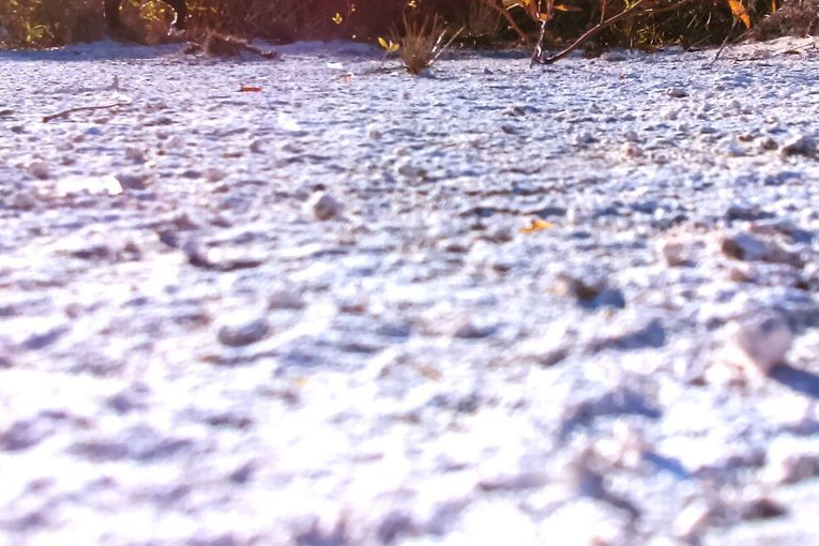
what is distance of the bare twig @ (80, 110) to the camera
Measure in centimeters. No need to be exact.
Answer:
208 cm
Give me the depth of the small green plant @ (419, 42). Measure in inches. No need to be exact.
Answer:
113 in
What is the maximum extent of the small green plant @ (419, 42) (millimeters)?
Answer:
203 mm
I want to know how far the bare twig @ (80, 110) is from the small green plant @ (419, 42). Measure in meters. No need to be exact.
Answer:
0.98 m
